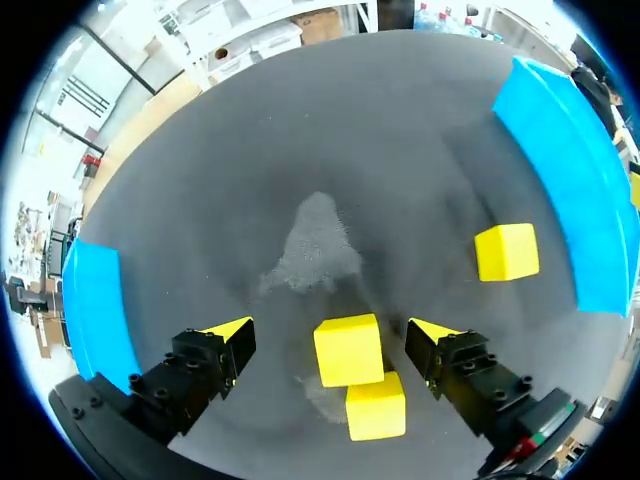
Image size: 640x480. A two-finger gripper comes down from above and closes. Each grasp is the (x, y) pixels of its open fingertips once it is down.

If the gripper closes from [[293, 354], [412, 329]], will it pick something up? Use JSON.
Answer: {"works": true}

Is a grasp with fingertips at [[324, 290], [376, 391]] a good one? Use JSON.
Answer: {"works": false, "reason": "blocked"}

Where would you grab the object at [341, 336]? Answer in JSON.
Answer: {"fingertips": [[306, 347], [398, 338]]}

